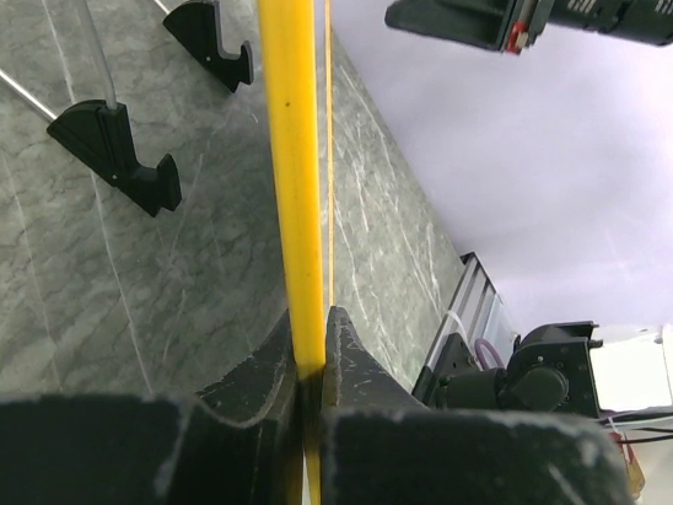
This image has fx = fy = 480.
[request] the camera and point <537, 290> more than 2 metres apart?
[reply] No.
